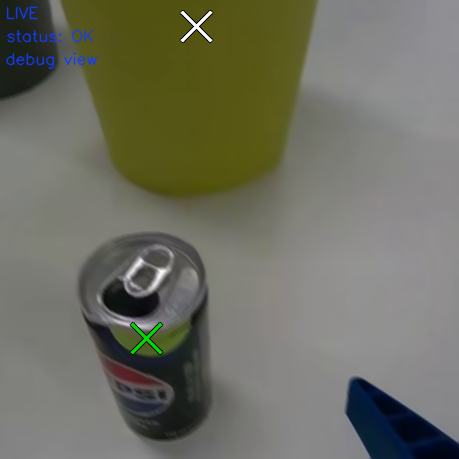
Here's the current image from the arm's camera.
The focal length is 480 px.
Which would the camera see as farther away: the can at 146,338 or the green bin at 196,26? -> green bin
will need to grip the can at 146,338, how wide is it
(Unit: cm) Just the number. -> 4.9
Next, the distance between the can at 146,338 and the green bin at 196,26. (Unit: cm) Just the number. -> 18.6
